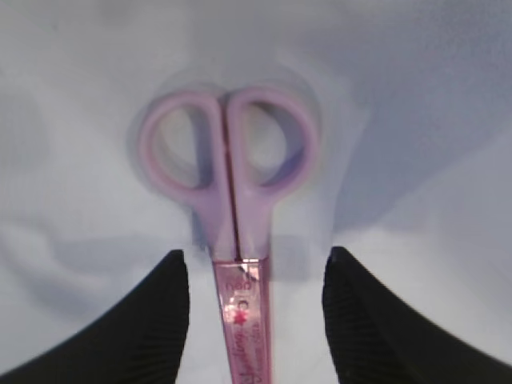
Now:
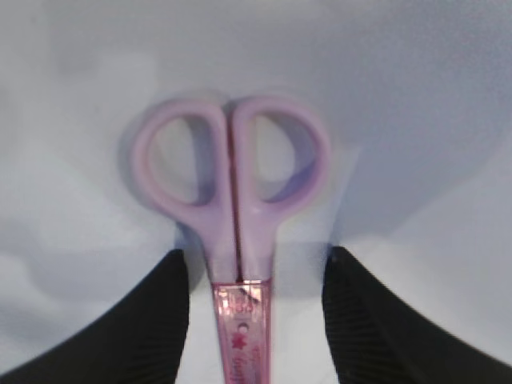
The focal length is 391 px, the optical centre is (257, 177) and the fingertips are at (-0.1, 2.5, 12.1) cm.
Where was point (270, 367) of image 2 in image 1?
[271, 352]
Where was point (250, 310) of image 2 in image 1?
[248, 288]
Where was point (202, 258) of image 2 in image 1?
[203, 237]
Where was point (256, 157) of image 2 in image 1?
[250, 144]
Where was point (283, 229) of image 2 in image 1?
[278, 211]
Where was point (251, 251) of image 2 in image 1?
[247, 231]
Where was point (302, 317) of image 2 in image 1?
[299, 297]
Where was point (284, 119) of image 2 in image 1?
[274, 109]
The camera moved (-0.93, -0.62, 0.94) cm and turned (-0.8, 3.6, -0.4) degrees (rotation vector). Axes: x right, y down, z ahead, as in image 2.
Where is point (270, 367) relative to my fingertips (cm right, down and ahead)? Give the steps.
Same point in image 1: (271, 352)
Lens distortion: small
With the camera's turn undone = (271, 352) rotated by (0.8, -3.6, 0.4) degrees = (245, 345)
Disparity in x = 245 - 270 = -25 px
Pixels from centre = 245 - 257 = -12 px
Depth = (focal length · move right - pixels from centre · move ahead) / disparity = (391 · (-0.93) - (-12) · 0.94) / (-25) = (-363.63 - (-11.28)) / (-25) = -352.35 / (-25) = 14.1 cm
Right of the camera = (x - centre x) · depth / focal length = (270 - 257) · 14.1 / 391 = 0.5 cm
Down from the camera = (y - centre y) · depth / focal length = (367 - 177) · 14.1 / 391 = 6.9 cm
From the fingertips = (right, down, depth) - fingertips = (0.5, 6.9, 14.1) - (-0.1, 2.5, 12.1) = (0.6, 4.4, 2.0) cm
Between the fingers? no
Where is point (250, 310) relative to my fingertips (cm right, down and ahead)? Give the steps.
Same point in image 1: (248, 288)
Lens distortion: small
With the camera's turn undone = (248, 288) rotated by (0.8, -3.6, 0.4) degrees = (223, 282)
Disparity in y = 282 - 310 = -28 px
Pixels from centre = 282 - 177 = 105 px
Depth = (focal length · move down - pixels from centre · move ahead) / disparity = (391 · (-0.62) - 105 · 0.94) / (-28) = (-242.42 - 98.7) / (-28) = -341.12 / (-28) = 12.2 cm
Right of the camera = (x - centre x) · depth / focal length = (250 - 257) · 12.2 / 391 = -0.2 cm
Down from the camera = (y - centre y) · depth / focal length = (310 - 177) · 12.2 / 391 = 4.1 cm
From the fingertips = (right, down, depth) - fingertips = (-0.2, 4.1, 12.2) - (-0.1, 2.5, 12.1) = (-0.1, 1.6, 0.1) cm
Between the fingers? maybe
